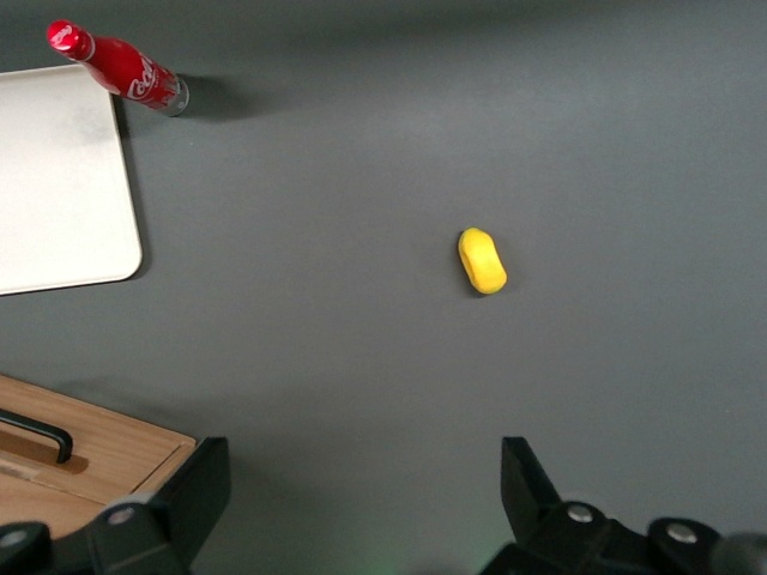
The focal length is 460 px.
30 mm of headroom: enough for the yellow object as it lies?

no

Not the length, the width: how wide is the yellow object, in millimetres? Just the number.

40

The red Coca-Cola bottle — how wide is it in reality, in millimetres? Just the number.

51

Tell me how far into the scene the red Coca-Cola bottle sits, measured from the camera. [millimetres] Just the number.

435

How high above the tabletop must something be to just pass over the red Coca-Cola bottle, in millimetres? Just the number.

182

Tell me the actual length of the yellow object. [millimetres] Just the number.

86

